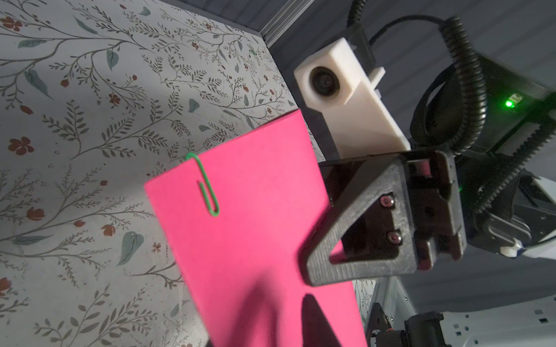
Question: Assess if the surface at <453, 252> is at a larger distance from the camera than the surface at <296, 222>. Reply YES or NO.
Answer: YES.

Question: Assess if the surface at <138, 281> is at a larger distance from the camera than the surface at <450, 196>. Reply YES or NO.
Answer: YES.

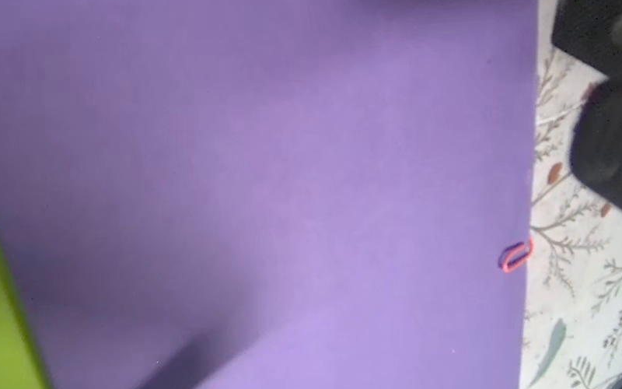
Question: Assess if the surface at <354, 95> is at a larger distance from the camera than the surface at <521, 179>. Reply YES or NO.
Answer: NO.

